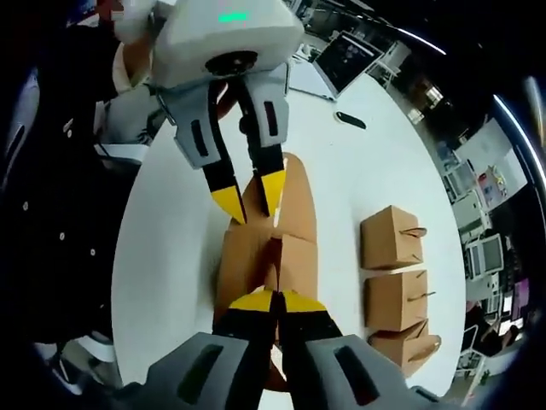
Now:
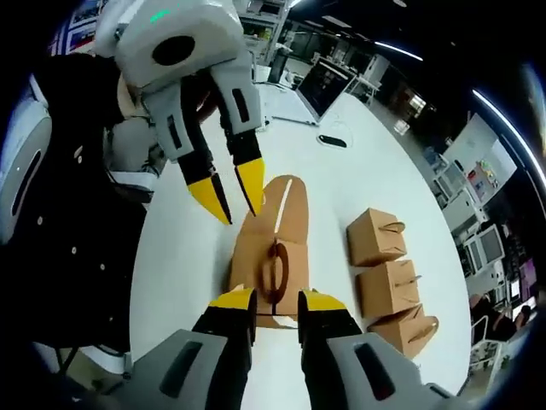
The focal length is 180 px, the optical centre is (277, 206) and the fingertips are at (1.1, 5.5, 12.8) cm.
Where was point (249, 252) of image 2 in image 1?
[244, 245]
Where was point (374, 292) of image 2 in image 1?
[383, 302]
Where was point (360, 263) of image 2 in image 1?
[373, 267]
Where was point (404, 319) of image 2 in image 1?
[409, 336]
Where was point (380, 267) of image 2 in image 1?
[394, 276]
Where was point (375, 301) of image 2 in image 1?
[383, 313]
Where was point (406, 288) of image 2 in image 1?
[418, 303]
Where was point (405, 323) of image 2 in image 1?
[410, 341]
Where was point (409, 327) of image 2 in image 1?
[412, 345]
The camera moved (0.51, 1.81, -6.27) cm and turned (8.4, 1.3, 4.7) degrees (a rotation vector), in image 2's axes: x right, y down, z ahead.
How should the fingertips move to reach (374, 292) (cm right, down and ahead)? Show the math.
In image 1: (383, 302)
Lens distortion: too large to triangulate
Depth by eye: about 26.7 cm
Right of the camera: about 17.9 cm
Down from the camera: about 15.8 cm
Offset = (right, down, depth) - fingertips = (17.9, 15.8, 26.7) - (1.1, 5.5, 12.8) = (16.8, 10.3, 13.9) cm
Would closing now pinch that exact spot? no
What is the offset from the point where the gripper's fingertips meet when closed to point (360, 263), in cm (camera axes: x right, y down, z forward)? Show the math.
In image 1: (373, 267)
Lens distortion: significant, but it mostly cancels in the depth
Corrected for the turn = (373, 267) rotated by (-8.4, -1.3, -4.7) degrees = (379, 289)
Disparity in y = 289 - 263 = 26 px
Pixels from centre = 289 - 206 = 83 px
Depth = (focal length * move down - pixels from centre * move ahead) / disparity = (180 * 1.81 - 83 * (-6.27)) / 26 = (325.8 - (-520.41)) / 26 = 846.21 / 26 = 32.5 cm
Right of the camera: about 16.9 cm
Down from the camera: about 11.6 cm
Offset = (right, down, depth) - fingertips = (16.9, 11.6, 32.5) - (1.1, 5.5, 12.8) = (15.8, 6.1, 19.7) cm
Would closing now pinch that exact spot? no
